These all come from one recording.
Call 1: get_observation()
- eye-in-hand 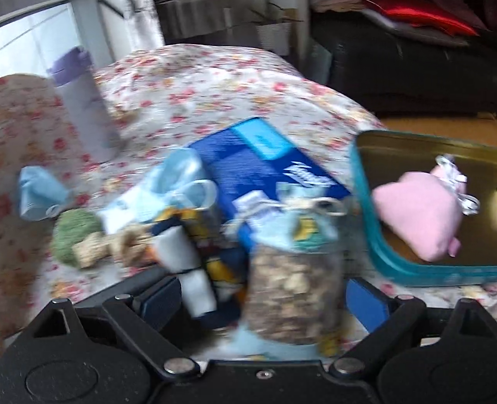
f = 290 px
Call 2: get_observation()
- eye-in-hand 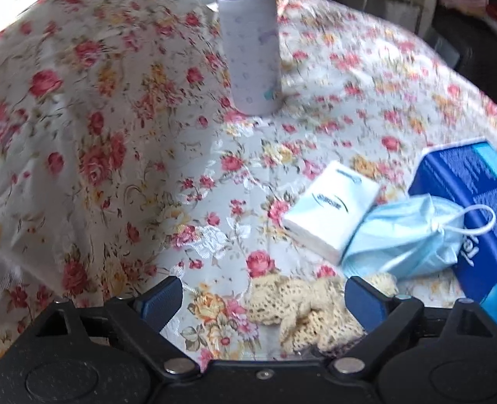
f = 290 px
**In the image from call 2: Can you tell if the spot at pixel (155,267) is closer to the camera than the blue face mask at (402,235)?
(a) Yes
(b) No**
b

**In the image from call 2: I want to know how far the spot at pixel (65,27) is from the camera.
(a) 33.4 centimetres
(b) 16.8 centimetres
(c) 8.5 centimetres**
b

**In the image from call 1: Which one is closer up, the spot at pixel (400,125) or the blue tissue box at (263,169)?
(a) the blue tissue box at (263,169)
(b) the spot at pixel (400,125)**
a

